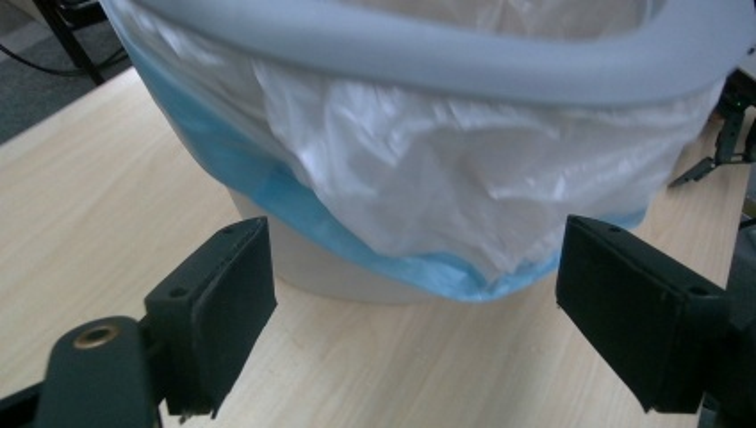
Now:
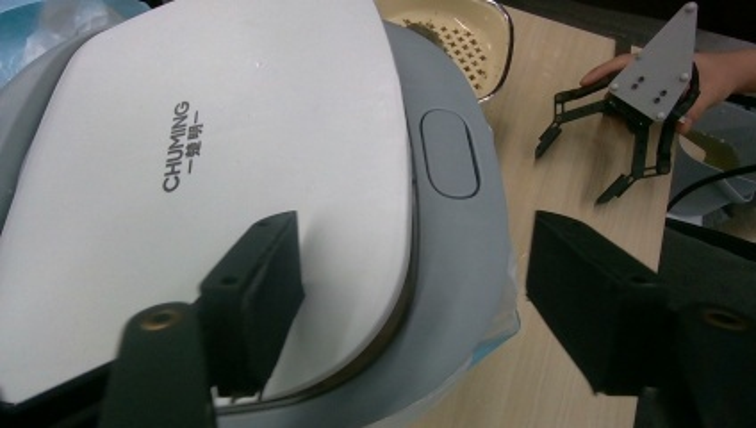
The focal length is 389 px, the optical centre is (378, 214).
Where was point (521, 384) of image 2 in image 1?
[583, 341]
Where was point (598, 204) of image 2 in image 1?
[672, 186]
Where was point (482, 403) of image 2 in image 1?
[540, 352]
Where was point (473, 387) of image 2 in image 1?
[531, 334]
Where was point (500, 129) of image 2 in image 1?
hidden
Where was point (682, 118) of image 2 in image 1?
out of view
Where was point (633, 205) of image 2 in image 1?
[708, 197]
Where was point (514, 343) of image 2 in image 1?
hidden
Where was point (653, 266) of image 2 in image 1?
[727, 257]
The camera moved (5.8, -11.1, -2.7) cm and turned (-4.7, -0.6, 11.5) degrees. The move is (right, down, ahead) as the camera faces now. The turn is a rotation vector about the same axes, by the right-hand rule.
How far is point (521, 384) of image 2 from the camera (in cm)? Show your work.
In image 1: (583, 341)
Lens distortion: small
Corrected for the turn = (583, 341) rotated by (4.7, 0.6, -11.5) degrees = (602, 265)
Parallax in y = 265 - 384 = -119 px
Pixels from centre = 265 - 214 = 51 px
Depth = (focal length × move down - pixels from centre × move ahead) / parallax = (389 × (-11.1) - 51 × (-2.7)) / (-119) = (-4317.9 - (-137.7)) / (-119) = -4180.2 / (-119) = 35.1 cm
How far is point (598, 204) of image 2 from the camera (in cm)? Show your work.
In image 1: (672, 186)
Lens distortion: small
Corrected for the turn = (672, 186) rotated by (4.7, 0.6, -11.5) degrees = (668, 93)
Parallax in y = 93 - 204 = -111 px
Pixels from centre = 93 - 214 = -121 px
Depth = (focal length × move down - pixels from centre × move ahead) / parallax = (389 × (-11.1) - (-121) × (-2.7)) / (-111) = (-4317.9 - 326.7) / (-111) = -4644.6 / (-111) = 41.8 cm
